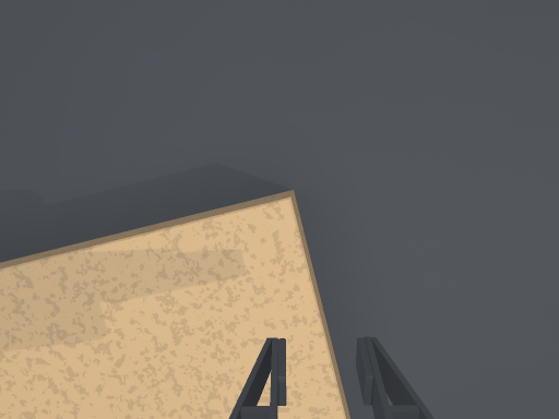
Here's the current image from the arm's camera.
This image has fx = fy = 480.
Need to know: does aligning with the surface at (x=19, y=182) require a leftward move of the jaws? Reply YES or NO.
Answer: YES
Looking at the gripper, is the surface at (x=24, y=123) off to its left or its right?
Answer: Left
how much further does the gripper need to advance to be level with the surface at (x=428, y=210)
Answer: 11.8 cm
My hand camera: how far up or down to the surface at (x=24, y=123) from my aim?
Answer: 3.7 cm up
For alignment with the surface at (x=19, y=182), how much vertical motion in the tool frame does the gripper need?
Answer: 0.6 cm up
